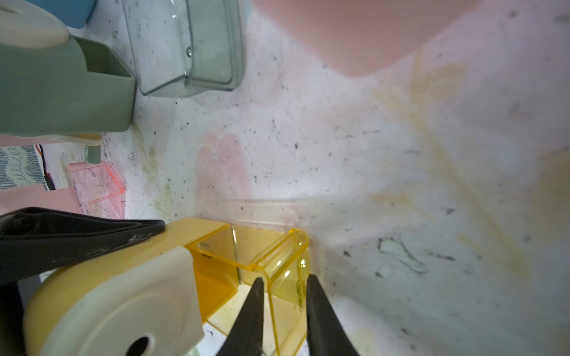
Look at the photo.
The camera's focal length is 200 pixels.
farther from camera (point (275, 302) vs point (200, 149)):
Point (200, 149)
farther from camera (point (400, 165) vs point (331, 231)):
Point (331, 231)
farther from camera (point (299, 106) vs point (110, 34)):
Point (110, 34)
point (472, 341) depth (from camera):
72 mm
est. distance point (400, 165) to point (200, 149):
118 mm
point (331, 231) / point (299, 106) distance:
56 mm
